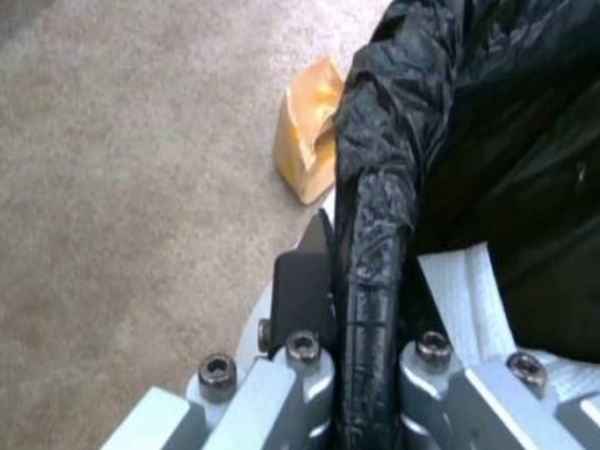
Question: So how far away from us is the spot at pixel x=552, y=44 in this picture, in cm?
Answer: Its depth is about 16.0 cm.

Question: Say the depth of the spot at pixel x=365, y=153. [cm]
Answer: Roughly 11.2 cm.

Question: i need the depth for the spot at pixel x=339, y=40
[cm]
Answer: 80.6 cm, roughly.

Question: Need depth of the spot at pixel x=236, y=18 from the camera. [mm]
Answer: Its depth is about 755 mm.

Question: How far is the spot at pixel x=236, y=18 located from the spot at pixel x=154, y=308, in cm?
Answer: 43.7 cm or so.

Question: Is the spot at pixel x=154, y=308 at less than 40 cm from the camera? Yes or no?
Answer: no

